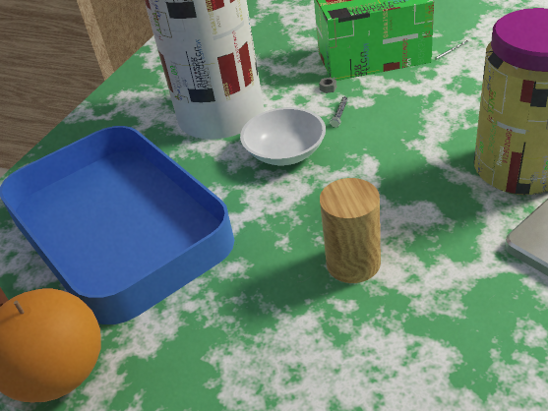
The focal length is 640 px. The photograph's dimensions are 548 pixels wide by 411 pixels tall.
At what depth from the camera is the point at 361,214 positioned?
42.8cm

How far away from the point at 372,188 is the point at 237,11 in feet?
0.712

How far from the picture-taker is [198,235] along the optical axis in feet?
1.725

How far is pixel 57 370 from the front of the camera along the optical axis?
39.8cm

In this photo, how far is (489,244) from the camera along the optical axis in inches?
18.98

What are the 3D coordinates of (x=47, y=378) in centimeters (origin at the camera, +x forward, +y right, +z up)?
(39.7, -13.5, -10.3)

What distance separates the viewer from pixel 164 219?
1.788 ft

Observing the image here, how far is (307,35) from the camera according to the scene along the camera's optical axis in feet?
2.482

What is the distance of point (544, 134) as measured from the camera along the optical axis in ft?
1.530

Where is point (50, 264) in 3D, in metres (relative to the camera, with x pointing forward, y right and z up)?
(0.500, -0.168, -0.045)

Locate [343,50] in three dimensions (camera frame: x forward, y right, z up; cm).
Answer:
(65.4, 7.2, 15.9)

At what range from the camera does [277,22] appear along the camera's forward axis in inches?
31.13

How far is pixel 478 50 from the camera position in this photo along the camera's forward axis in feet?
2.261

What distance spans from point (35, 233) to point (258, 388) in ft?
0.819
